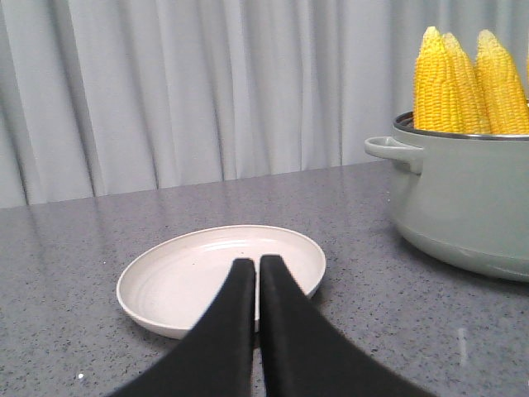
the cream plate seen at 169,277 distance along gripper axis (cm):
25.6
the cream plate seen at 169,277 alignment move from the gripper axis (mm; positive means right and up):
-81, -173
